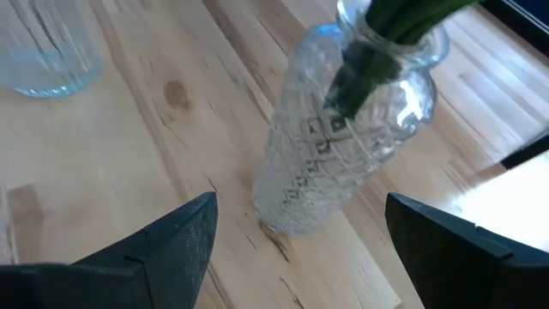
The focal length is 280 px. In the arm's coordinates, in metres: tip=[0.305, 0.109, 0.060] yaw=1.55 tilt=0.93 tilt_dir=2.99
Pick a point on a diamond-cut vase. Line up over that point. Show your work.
Diamond-cut vase: at (344, 129)
Spot straight below the gripper: (272, 248)
Error right in the image ~ 0.008 m
Error up in the image ~ 0.015 m
Image right, in the arm's axes = (cos(yaw), sin(yaw)) = (cos(1.55), sin(1.55)) = (0.021, 1.000)
Image up, in the arm's axes = (-sin(yaw), cos(yaw)) = (-1.000, 0.021)
Move = error right * image right + error up * image up = 0.008 * (0.021, 1.000) + 0.015 * (-1.000, 0.021) = (-0.015, 0.008) m
Goal = tip + move = (0.305, 0.109) + (-0.015, 0.008) = (0.290, 0.117) m
Distance to move = sqrt((-0.015)**2 + 0.008**2) = 0.017 m
Lined up to begin with (within 0.02 m)? 0.017 < 0.02, so yes
